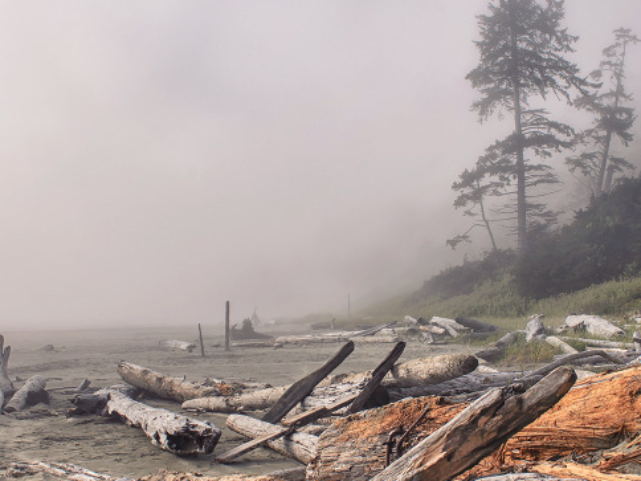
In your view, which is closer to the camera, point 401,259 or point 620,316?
point 620,316

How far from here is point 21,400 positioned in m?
11.1

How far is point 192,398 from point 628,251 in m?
22.4

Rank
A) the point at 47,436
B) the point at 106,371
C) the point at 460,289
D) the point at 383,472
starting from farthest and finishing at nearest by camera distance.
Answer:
the point at 460,289
the point at 106,371
the point at 47,436
the point at 383,472

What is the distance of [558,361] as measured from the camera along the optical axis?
33.6 feet

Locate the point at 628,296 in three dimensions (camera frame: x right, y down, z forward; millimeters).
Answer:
(11937, 2217, 19047)

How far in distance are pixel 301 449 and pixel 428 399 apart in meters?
2.85

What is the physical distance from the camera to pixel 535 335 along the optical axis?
1487cm

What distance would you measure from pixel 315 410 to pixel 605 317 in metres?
14.8

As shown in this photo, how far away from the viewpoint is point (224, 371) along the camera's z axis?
52.0 feet

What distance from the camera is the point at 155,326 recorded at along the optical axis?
48.6m

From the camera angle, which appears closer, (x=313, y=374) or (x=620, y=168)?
(x=313, y=374)

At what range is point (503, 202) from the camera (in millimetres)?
75458

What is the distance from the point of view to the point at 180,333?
36.8 meters

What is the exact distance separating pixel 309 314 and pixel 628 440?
54.2m

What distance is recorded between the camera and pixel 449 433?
3.49 m

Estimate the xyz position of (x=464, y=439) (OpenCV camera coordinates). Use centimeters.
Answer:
(101, 141, 343)

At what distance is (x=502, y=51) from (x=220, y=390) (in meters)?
32.0

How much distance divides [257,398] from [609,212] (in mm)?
25414

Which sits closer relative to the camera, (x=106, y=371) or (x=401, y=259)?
(x=106, y=371)

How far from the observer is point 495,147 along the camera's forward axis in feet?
112

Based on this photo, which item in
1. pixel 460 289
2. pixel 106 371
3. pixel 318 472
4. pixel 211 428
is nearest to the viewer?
pixel 318 472

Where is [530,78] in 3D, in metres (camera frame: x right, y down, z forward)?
(13.94, -10.48, 34.08)
